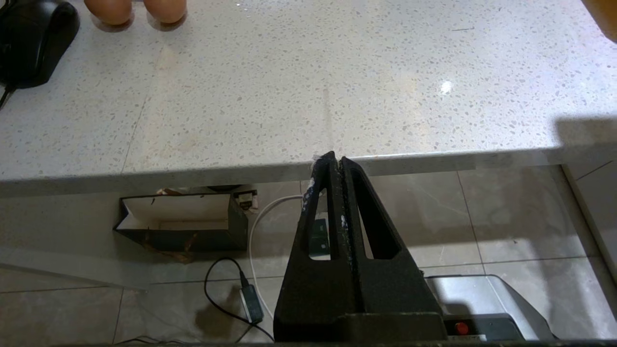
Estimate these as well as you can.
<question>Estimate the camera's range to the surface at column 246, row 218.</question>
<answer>109.8 centimetres</answer>
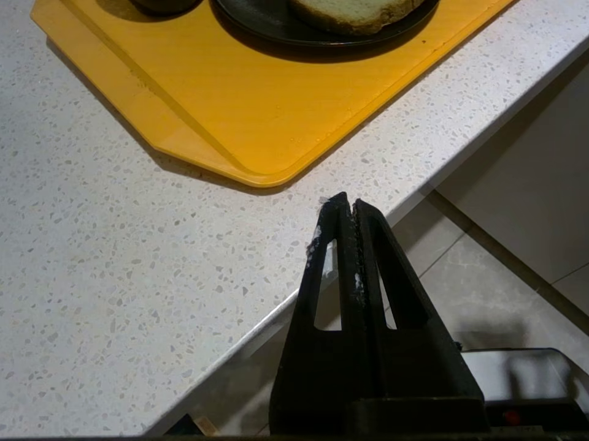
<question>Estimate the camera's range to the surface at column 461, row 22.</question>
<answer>32.1 centimetres</answer>
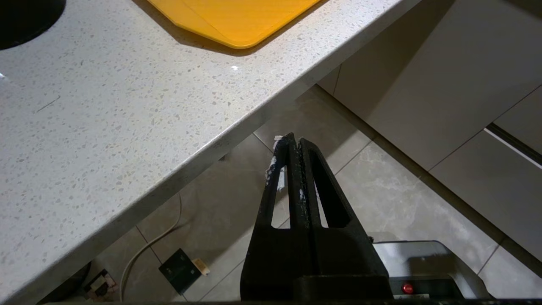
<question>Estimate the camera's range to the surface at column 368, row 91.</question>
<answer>100.2 centimetres</answer>
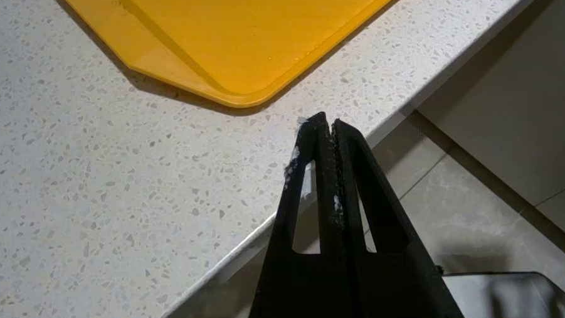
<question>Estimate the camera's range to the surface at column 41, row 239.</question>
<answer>23.3 centimetres</answer>
